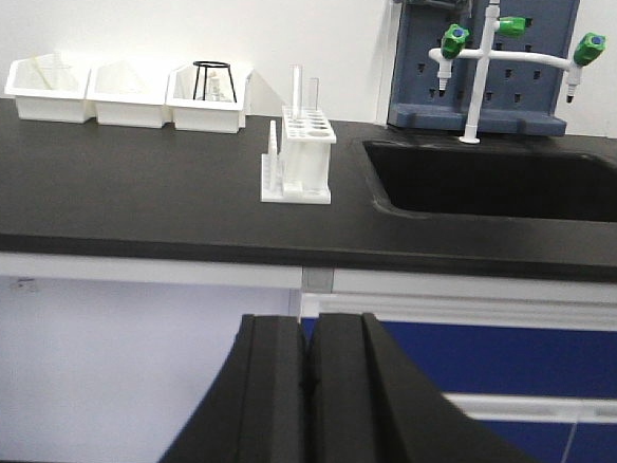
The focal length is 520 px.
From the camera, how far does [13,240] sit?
0.587 metres

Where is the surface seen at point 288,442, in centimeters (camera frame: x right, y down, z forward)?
(-0.3, 3.2, 8.1)

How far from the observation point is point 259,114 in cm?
128.4

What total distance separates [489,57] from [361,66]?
0.981 ft

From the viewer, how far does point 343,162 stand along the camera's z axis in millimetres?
942

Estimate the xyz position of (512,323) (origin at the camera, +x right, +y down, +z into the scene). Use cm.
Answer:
(25.8, 11.7, 67.5)

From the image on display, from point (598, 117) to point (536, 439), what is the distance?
921mm

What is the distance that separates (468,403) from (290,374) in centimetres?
69.0

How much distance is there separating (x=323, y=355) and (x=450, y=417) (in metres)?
0.029

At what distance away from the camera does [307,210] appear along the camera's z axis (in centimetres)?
71.4

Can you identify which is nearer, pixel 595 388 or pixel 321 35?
pixel 595 388

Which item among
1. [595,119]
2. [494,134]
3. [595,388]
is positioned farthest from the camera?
[595,119]

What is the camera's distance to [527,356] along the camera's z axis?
69.5 centimetres

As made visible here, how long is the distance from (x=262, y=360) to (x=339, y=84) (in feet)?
4.024

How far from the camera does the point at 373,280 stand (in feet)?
2.081

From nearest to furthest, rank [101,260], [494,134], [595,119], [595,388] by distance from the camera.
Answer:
[101,260]
[595,388]
[494,134]
[595,119]

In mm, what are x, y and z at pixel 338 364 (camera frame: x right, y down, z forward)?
(6, 26, 103)

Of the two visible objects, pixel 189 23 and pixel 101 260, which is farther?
pixel 189 23

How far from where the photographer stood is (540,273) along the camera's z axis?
0.627 meters

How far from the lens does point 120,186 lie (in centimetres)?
74.4

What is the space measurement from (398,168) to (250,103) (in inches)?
16.25

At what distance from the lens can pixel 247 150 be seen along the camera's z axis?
3.180 feet

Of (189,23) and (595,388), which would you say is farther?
(189,23)
